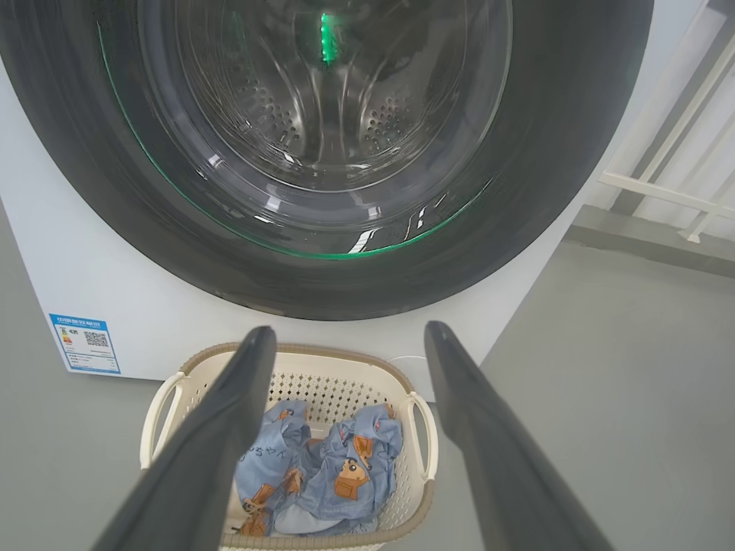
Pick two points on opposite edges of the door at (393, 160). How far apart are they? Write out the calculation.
Actual size ≈ 46.1 cm
Edges: (53, 160), (599, 160)
Apparent size = 599 - 53 = 546 px
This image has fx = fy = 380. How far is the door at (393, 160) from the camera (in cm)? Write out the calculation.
Depth = focal length · actual size / apparent size = 380 · 46.1 / 546 = 32.1 cm
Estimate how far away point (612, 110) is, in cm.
30.0
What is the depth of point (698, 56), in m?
1.06
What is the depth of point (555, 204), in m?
0.35
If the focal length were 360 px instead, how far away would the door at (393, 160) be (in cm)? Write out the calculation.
Depth = focal length · actual size / apparent size = 360 · 46.1 / 546 = 30.4 cm
